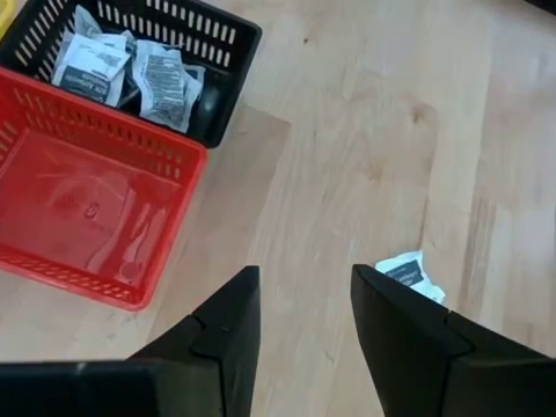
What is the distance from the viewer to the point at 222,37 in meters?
0.301

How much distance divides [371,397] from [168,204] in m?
0.212

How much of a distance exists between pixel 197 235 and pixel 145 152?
0.072 metres

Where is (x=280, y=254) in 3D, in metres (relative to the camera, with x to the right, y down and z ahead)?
(0.002, 0.036, 0.297)

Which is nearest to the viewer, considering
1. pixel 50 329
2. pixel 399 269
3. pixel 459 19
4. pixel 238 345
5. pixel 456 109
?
pixel 238 345

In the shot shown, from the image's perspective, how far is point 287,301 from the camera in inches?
11.33

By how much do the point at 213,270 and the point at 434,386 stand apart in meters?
0.232

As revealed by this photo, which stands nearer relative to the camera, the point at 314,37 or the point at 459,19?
the point at 314,37

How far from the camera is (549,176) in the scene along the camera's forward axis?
0.390 metres

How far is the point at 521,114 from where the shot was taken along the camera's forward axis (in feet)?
1.331

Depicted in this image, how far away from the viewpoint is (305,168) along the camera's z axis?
324mm

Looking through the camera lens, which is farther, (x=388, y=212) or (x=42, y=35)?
(x=388, y=212)

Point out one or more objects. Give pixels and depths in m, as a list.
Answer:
- red tray (45,198): 0.264 m
- white square packet (411,275): 0.316 m

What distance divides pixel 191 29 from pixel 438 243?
10.91 inches

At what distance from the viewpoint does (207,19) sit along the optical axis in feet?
0.955

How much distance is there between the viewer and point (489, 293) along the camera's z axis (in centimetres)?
33.3

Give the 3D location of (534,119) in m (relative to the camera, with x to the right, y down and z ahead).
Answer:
(0.275, -0.095, 0.408)

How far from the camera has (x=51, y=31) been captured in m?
0.270
